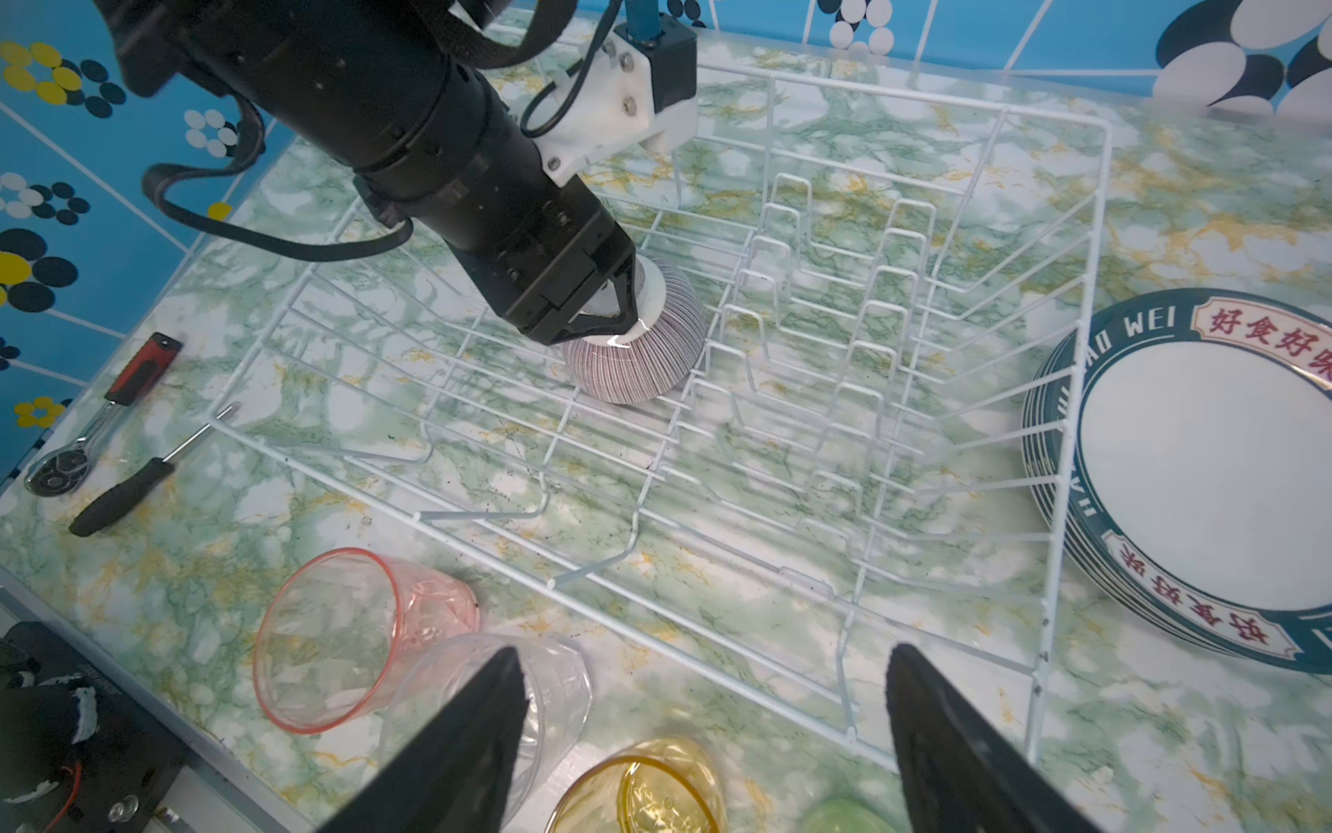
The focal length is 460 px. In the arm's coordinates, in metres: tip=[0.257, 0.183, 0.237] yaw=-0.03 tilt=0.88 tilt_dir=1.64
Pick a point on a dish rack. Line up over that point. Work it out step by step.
Dish rack: at (727, 339)
Going straight down, the gripper lands at: (739, 634)
Offset right in the image ≈ -0.002 m
Offset up in the image ≈ 0.203 m
Image right, in the arm's axes = (cos(yaw), sin(yaw)) = (cos(-0.03), sin(-0.03)) = (1.000, -0.030)
Image up, in the arm's axes = (-sin(yaw), cos(yaw)) = (0.030, 1.000)
Move = offset right · image right + offset up · image up = -0.002 · (1.000, -0.030) + 0.203 · (0.030, 1.000) = (0.004, 0.203) m
Goal = tip + move = (0.257, 0.183) + (0.004, 0.203) = (0.261, 0.386) m
Distance to move = √(0.004² + 0.203²) = 0.203 m
Lined up already (within 0.02 m)? 0.203 ≥ 0.02, so no
